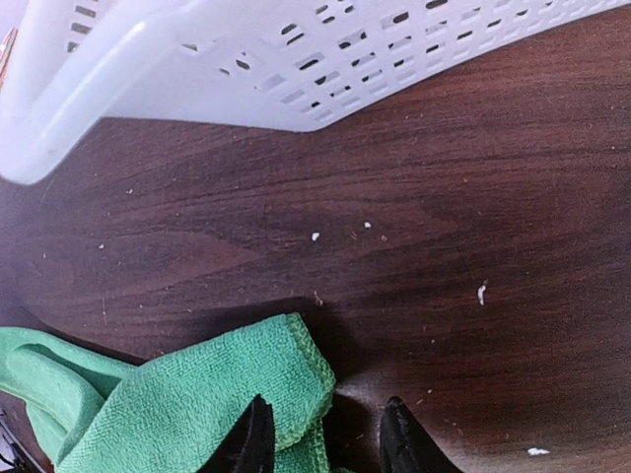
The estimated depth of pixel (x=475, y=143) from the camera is 11 cm.
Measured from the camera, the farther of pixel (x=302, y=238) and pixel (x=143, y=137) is pixel (x=143, y=137).
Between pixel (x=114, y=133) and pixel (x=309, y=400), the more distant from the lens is pixel (x=114, y=133).
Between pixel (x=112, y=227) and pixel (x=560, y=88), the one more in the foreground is pixel (x=560, y=88).
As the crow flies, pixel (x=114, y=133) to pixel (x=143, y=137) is 4 cm.
